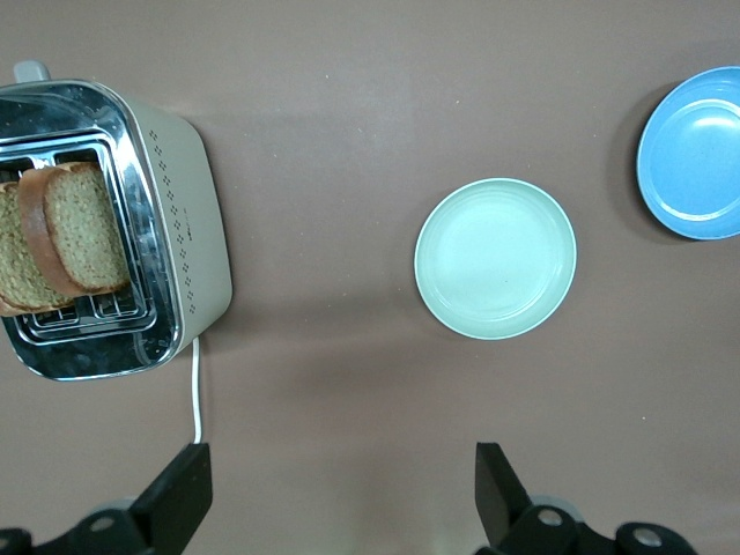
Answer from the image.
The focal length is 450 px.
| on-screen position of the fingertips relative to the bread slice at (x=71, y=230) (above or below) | below |
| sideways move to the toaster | 201 mm to the left |
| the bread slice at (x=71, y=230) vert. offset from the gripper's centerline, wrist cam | 86 mm up |
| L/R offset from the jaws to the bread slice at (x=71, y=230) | 223 mm to the left |
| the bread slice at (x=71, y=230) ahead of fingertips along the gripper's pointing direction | 184 mm |
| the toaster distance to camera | 385 mm |
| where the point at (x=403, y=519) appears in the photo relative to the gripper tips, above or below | below |
